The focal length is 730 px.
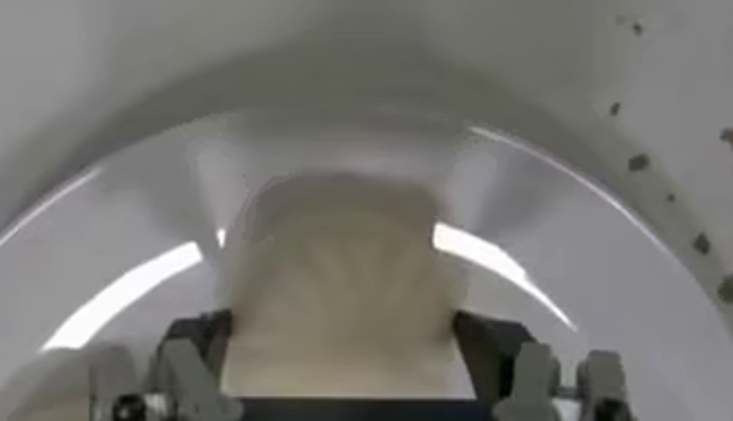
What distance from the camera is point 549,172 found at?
24.9cm

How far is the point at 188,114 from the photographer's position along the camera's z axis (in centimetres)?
25.4

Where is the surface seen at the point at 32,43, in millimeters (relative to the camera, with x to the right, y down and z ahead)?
(-117, -58, 243)

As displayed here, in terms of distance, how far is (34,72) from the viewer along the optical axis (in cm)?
24.4

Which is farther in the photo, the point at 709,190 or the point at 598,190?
the point at 709,190

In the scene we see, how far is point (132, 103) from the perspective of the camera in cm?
25.0

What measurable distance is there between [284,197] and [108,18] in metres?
0.089

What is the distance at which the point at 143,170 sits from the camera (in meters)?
0.231

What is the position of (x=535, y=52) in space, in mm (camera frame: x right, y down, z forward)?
(62, -59, 271)

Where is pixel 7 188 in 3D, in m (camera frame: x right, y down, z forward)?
(-0.126, -0.008, 0.247)

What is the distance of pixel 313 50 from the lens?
0.258 meters

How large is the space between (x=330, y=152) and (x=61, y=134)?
0.314 feet

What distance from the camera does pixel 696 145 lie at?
0.284m

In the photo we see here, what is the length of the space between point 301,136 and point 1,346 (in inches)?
4.73

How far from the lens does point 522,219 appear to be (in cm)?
25.8

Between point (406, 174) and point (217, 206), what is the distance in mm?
65

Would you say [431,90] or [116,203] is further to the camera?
[431,90]

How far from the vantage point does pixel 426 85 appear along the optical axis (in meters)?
0.266

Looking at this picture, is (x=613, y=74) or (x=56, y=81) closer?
(x=56, y=81)

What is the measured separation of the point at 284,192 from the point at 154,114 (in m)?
0.055

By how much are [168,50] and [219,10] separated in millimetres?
23
